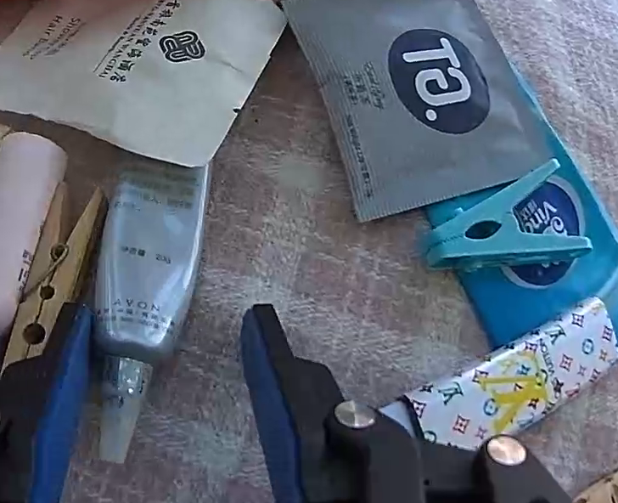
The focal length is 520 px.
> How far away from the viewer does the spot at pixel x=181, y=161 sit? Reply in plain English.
That's 12.6 centimetres.
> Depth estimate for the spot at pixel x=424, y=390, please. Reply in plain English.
It's 12.5 centimetres away.
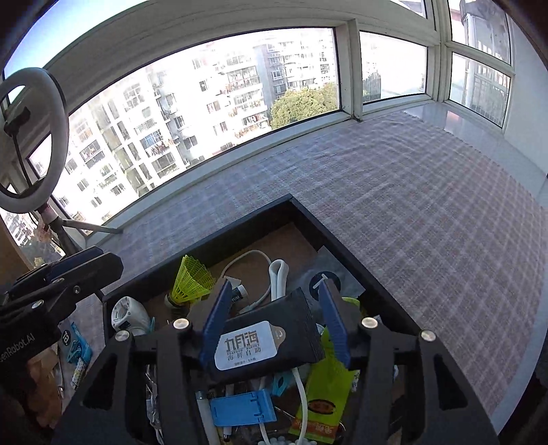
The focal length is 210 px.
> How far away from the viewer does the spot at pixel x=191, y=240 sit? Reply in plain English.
That's 35.6 centimetres.
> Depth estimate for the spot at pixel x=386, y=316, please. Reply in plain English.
It's 18.8 centimetres away.
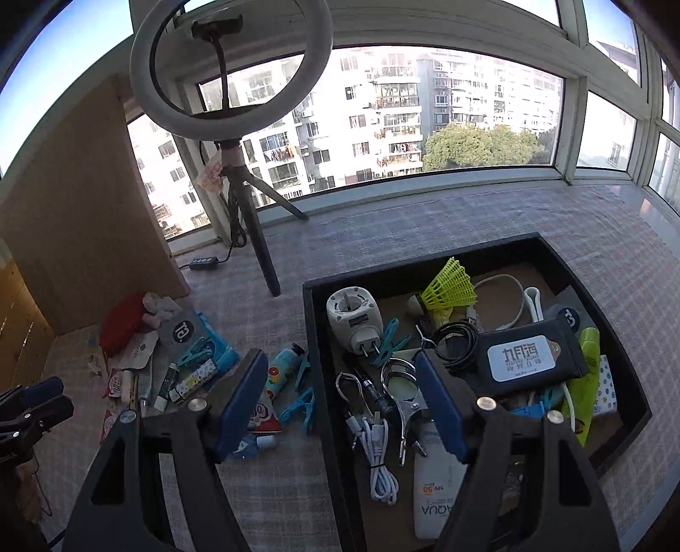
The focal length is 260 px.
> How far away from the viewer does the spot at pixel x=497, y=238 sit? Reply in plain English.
That's 38.3 centimetres.
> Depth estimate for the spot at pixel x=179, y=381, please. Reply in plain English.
It's 28.7 centimetres away.
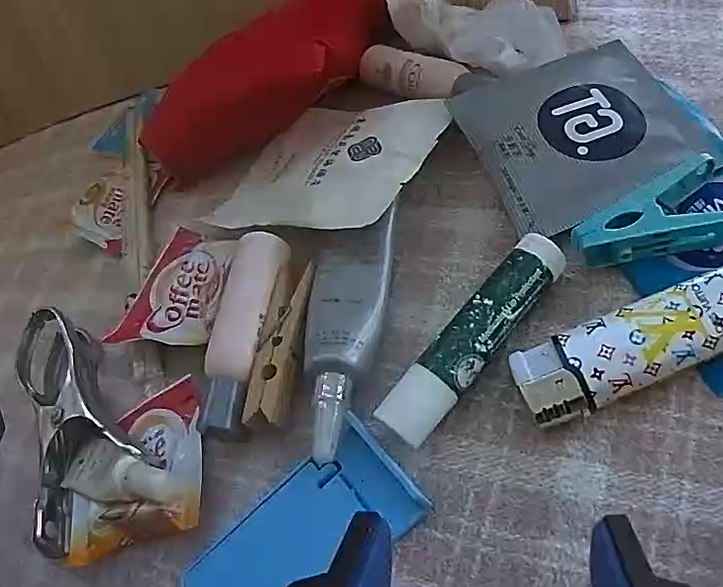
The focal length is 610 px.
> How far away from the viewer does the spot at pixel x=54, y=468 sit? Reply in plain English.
That's 20.6 centimetres.
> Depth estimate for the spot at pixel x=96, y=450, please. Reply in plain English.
It's 20.1 centimetres away.
